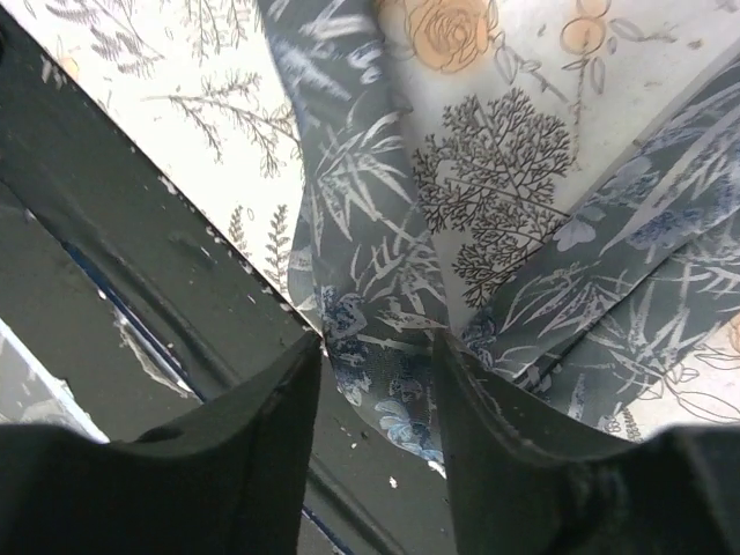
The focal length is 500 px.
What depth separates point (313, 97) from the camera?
0.162 m

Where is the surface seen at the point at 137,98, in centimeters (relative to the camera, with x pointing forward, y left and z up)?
(21.1, 9.8, 7.5)

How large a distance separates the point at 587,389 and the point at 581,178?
0.230 ft

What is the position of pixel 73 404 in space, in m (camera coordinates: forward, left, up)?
(0.245, 0.145, -0.062)

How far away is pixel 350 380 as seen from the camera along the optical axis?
152 mm

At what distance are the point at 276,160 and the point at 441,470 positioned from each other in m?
0.136

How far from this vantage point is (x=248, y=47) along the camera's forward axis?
19.2 centimetres

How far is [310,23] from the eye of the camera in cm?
16.3

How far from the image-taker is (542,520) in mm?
54

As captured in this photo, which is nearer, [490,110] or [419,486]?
[490,110]

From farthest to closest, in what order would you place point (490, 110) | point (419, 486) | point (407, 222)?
point (419, 486), point (490, 110), point (407, 222)

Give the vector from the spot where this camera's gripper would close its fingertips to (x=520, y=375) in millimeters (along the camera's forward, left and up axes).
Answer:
(17, -48, -13)

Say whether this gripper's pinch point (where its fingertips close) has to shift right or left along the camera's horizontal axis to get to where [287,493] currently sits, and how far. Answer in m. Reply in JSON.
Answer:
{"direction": "left", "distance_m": 0.018}

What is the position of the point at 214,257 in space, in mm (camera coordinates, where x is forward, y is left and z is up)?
(211, 65, 8)

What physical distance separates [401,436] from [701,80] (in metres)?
0.141

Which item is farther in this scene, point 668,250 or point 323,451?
point 323,451

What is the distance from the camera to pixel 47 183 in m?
0.232

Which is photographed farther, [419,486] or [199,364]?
[199,364]

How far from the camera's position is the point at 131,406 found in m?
0.234

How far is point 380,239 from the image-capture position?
148mm

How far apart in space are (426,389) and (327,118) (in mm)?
90

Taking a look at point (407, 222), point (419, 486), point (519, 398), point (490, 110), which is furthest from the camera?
point (419, 486)

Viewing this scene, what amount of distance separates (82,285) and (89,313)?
0.014m

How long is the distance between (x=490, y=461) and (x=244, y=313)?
15.6 centimetres

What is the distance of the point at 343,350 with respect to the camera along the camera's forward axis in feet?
0.494

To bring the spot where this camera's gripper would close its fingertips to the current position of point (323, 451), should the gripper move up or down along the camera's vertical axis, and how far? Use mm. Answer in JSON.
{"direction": "down", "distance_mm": 53}

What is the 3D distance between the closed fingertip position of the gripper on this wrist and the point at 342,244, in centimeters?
3.2
